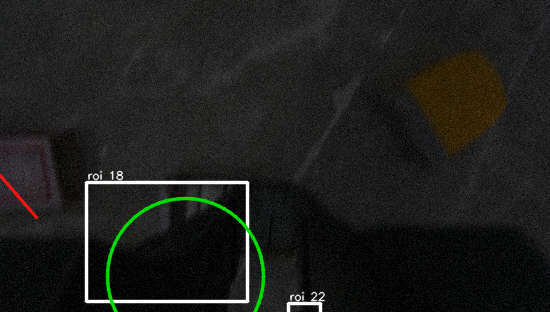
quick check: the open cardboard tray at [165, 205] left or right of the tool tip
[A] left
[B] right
A
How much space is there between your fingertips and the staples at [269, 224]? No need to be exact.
2 cm.
